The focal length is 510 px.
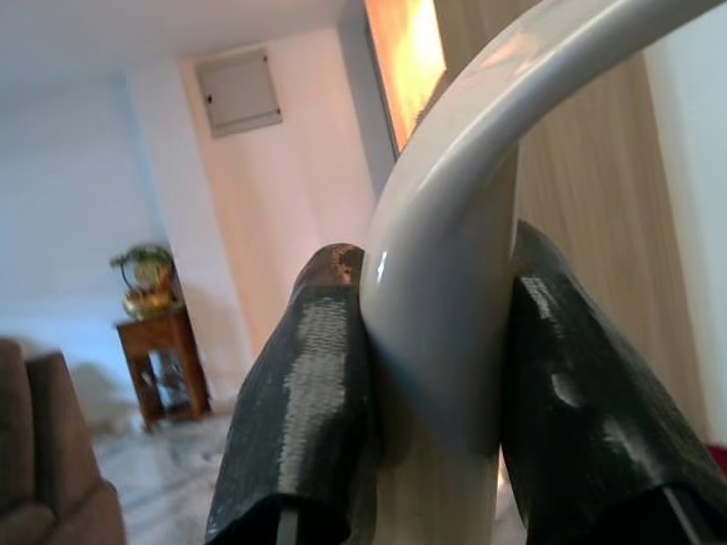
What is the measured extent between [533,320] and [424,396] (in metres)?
0.02

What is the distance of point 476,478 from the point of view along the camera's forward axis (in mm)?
77

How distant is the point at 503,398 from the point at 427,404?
0.036 feet

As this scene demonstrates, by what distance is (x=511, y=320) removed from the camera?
6.6cm

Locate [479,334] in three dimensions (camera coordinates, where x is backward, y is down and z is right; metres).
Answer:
(-0.065, 0.008, 0.015)

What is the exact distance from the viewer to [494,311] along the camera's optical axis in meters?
0.06

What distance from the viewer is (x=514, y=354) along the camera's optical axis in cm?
6.5

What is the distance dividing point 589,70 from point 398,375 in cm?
5.2

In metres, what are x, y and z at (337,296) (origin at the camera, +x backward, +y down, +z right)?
(-0.069, 0.003, -0.004)

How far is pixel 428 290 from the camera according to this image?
61 mm

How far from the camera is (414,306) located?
0.205ft

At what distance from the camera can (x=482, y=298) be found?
6.3 cm

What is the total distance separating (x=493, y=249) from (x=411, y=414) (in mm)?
26

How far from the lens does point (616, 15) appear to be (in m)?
0.07

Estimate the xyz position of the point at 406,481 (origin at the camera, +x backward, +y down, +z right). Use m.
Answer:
(-0.077, 0.031, 0.006)

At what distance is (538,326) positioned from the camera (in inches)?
2.44

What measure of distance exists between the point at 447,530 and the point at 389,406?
0.093ft

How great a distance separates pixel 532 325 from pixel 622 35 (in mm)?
46
